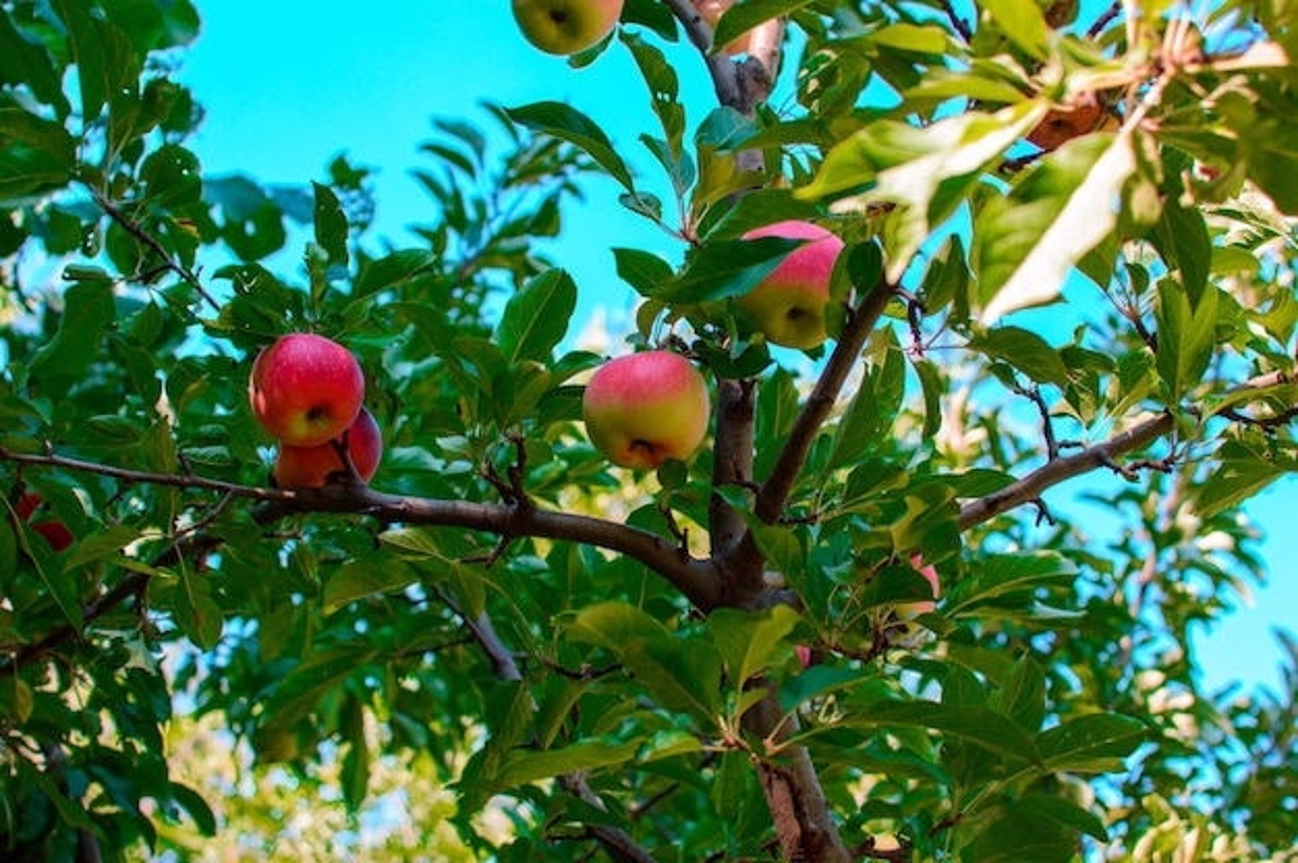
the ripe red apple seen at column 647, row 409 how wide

72 mm.

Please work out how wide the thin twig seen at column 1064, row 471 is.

12 mm.

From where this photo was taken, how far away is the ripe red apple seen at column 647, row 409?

1128 mm.

